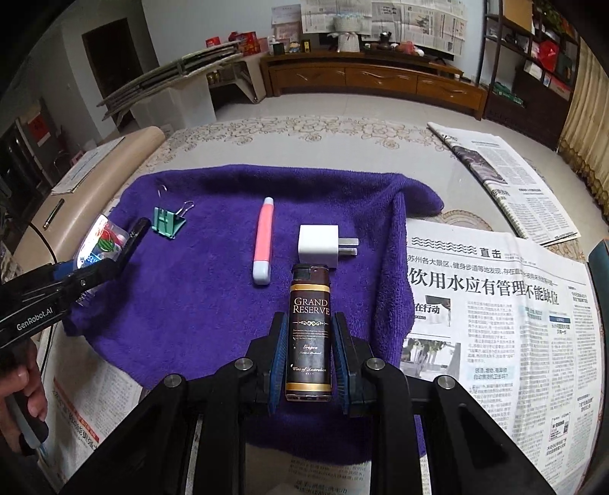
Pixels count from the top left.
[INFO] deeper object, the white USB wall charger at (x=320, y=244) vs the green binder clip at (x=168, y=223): the green binder clip
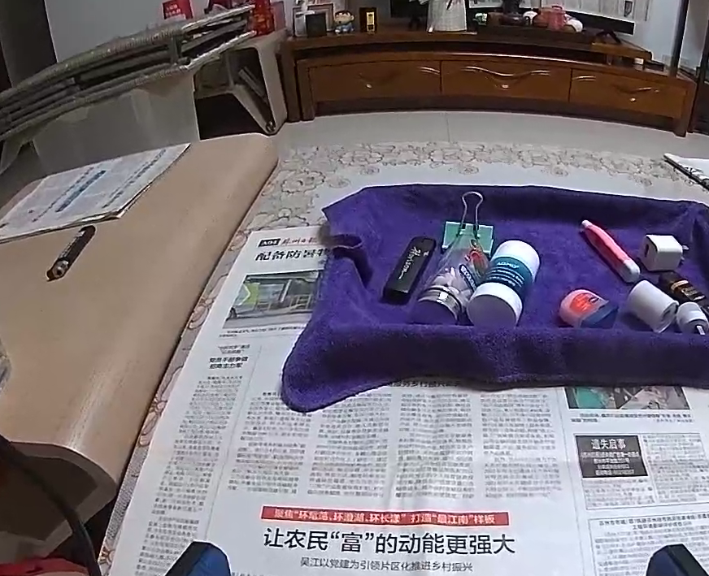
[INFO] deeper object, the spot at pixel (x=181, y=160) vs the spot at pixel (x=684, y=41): the spot at pixel (x=684, y=41)
